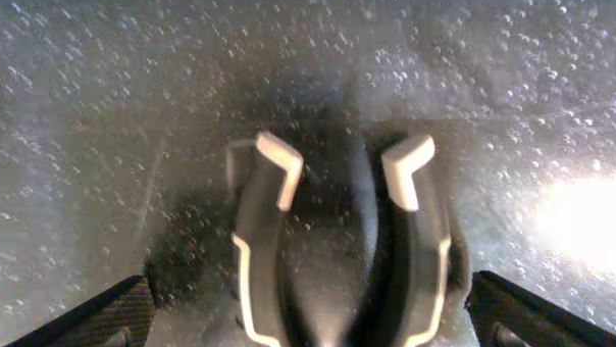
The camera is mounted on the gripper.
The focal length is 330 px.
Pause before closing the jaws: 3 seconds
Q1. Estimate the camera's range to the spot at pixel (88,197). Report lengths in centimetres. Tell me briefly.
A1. Looks like 9.0 cm.

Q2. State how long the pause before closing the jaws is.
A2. 3 seconds

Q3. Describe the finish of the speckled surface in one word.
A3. Shiny

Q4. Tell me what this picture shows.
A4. A U-shaped black object with pale edges sits on a dark, glossy speckled surface, with dark gripper tips at the bottom corners.

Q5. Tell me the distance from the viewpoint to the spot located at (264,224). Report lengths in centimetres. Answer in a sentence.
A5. The spot located at (264,224) sits about 8.0 cm away.

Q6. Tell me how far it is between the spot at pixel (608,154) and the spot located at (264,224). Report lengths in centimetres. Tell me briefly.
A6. 10.1 cm

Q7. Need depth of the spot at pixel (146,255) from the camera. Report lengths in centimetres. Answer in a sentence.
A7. The spot at pixel (146,255) sits about 9.4 cm away.

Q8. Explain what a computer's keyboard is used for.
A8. A keyboard is used to type text and enter commands into a computer.

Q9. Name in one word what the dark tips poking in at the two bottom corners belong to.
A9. Gripper

